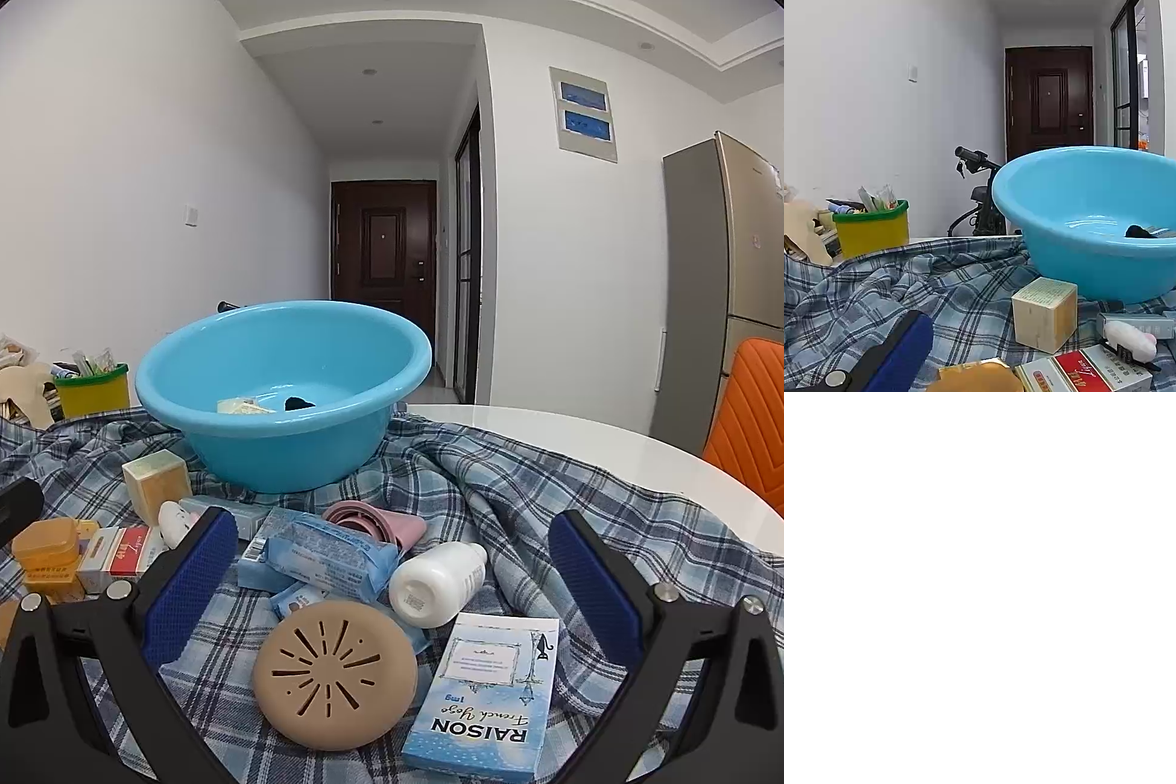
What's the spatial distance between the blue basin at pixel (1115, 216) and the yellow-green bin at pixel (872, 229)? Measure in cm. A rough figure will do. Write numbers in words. forty-one centimetres
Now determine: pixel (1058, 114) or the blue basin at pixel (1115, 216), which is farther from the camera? pixel (1058, 114)
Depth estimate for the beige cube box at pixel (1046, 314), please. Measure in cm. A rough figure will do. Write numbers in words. twenty-four centimetres
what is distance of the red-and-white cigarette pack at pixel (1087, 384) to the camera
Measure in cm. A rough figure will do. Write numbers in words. seventeen centimetres
